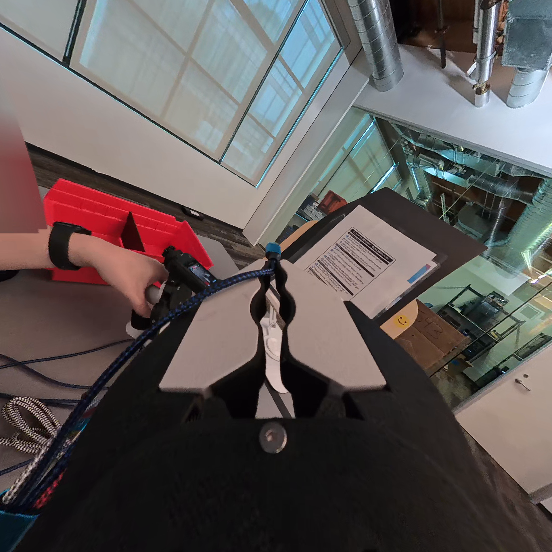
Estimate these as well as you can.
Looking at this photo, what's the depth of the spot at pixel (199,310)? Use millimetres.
Around 92 millimetres.

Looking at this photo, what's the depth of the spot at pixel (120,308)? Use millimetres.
I'd estimate 442 millimetres.

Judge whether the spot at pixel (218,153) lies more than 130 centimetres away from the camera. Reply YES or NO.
YES

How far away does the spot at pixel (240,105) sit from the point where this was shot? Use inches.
Close to 109.5 inches.

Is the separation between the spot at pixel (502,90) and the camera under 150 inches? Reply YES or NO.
YES

